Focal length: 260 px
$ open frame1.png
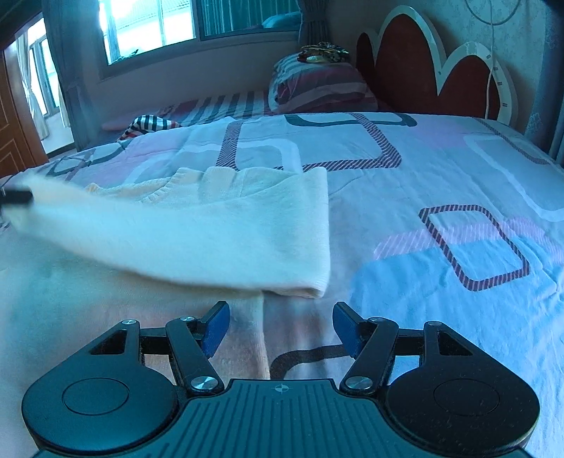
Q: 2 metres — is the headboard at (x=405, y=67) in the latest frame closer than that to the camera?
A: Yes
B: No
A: A
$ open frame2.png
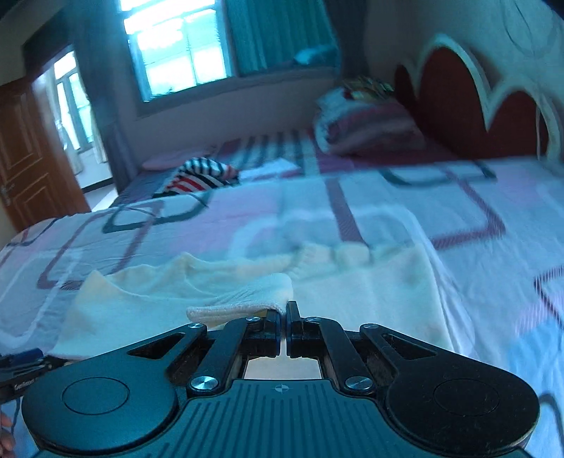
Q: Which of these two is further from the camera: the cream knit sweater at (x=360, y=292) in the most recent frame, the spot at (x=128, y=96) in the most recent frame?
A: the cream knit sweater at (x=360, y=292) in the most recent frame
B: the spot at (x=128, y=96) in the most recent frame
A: B
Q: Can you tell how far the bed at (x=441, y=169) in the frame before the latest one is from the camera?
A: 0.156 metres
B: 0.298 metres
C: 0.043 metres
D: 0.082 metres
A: B
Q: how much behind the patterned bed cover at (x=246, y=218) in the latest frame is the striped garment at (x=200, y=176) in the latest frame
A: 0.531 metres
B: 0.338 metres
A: A
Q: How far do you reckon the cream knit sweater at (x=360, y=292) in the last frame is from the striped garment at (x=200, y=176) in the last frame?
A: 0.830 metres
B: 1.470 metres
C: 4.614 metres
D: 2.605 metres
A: A
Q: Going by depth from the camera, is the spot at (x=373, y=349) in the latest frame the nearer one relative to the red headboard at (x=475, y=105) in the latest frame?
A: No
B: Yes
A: B
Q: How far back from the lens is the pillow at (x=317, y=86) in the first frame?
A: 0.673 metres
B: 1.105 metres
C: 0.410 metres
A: B
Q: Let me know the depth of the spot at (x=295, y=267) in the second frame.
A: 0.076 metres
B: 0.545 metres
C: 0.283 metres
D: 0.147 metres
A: C
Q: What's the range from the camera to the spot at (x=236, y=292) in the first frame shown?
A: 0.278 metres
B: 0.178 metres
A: B
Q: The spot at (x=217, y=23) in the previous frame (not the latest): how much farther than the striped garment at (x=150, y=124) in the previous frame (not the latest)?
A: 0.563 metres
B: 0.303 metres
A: A
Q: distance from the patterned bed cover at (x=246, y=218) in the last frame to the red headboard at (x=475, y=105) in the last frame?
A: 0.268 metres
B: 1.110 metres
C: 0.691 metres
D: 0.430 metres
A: B
